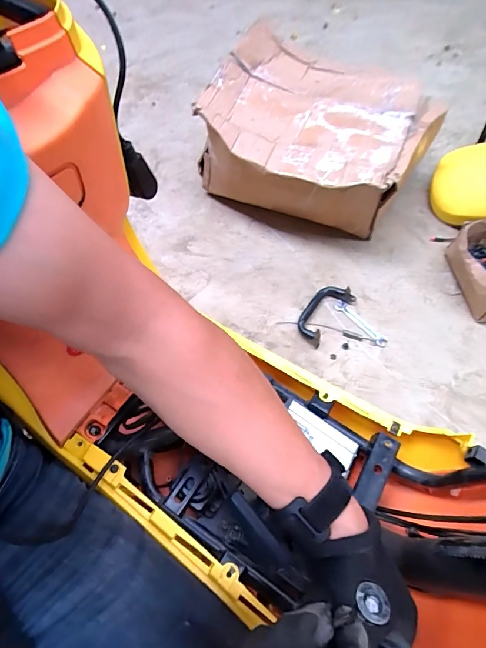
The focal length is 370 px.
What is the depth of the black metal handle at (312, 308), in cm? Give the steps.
Edge pixels: (347, 287), (305, 339)
Physical size parallel to the image plane ≈ 14.4 cm
Size in the image = √((347 − 305)² + (339 − 287)²) = 67 px
Depth = focal length × physical size ÷ size in the image = 370 × 14.4 ÷ 67 = 79.5 cm
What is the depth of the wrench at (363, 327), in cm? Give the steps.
Edge pixels: (337, 302), (384, 347)
Physical size parallel to the image plane ≈ 13.6 cm
Size in the image = √((384 − 337)² + (347 − 302)²) = 65 px
Depth = focal length × physical size ÷ size in the image = 370 × 13.6 ÷ 65 = 77.4 cm
